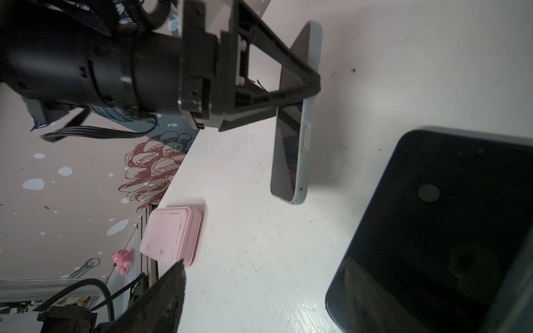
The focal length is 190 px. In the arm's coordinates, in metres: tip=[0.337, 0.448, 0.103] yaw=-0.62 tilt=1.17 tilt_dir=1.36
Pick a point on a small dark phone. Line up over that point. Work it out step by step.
Small dark phone: at (295, 120)
Going straight down, the gripper lands at: (337, 277)
Gap right in the picture ≈ 0.008 m, after correcting for the viewing angle (in raw pixels, the point is left of the landing spot)
Gap up in the picture ≈ 0.109 m
Picture right, in the arm's axes = (cos(yaw), sin(yaw)) = (cos(-0.62), sin(-0.62)) = (0.814, -0.581)
Picture up, in the arm's axes = (-sin(yaw), cos(yaw)) = (0.581, 0.814)
Move = gap right · picture right + gap up · picture up = 0.008 · (0.814, -0.581) + 0.109 · (0.581, 0.814) = (0.070, 0.084) m
Goal = tip + move = (0.337, 0.448) + (0.070, 0.084) = (0.407, 0.532) m
Length of the move = √(0.070² + 0.084²) = 0.109 m
Lined up before the move (within 0.02 m)? 0.109 ≥ 0.02, so no
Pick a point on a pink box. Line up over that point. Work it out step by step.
Pink box: at (169, 241)
Going straight down, the gripper lands at: (337, 277)
Gap right in the picture ≈ -0.273 m
Gap up in the picture ≈ 0.052 m
Picture right, in the arm's axes = (cos(yaw), sin(yaw)) = (cos(-0.62), sin(-0.62)) = (0.814, -0.581)
Picture up, in the arm's axes = (-sin(yaw), cos(yaw)) = (0.581, 0.814)
Move = gap right · picture right + gap up · picture up = -0.273 · (0.814, -0.581) + 0.052 · (0.581, 0.814) = (-0.192, 0.201) m
Goal = tip + move = (0.337, 0.448) + (-0.192, 0.201) = (0.145, 0.649) m
Length of the move = √((-0.192)² + 0.201²) = 0.278 m
Lined up before the move (within 0.02 m)? 0.278 ≥ 0.02, so no
